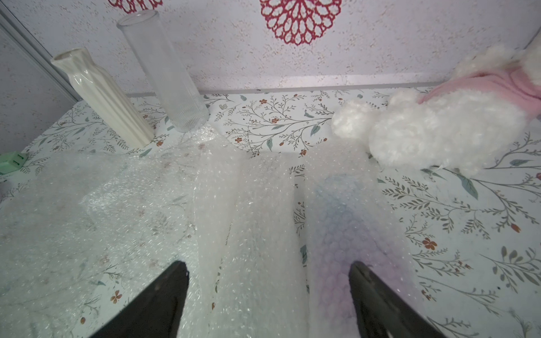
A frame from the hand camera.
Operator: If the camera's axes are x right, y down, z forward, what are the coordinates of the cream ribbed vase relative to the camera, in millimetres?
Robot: (-299, -132, 322)
